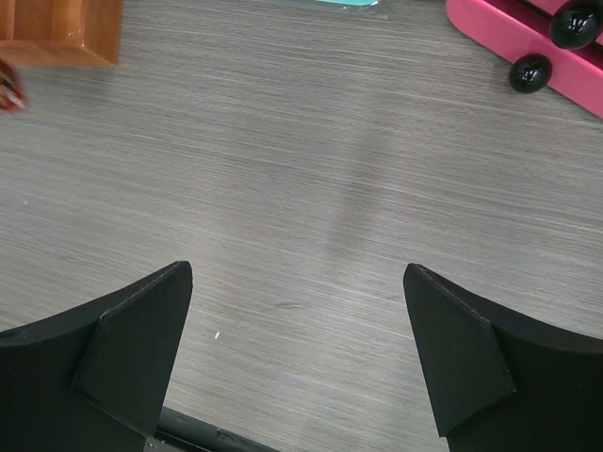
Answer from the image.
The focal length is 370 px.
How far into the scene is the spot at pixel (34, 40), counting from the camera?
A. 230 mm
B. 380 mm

B.

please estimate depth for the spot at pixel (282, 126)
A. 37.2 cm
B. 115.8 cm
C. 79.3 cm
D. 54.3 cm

A.

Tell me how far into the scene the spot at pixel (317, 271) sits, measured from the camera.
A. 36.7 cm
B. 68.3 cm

A.

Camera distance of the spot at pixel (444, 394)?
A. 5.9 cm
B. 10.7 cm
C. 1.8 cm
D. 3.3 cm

B.

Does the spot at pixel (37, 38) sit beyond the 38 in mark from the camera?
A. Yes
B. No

B.

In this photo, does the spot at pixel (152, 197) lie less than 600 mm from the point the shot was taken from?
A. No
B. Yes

B.

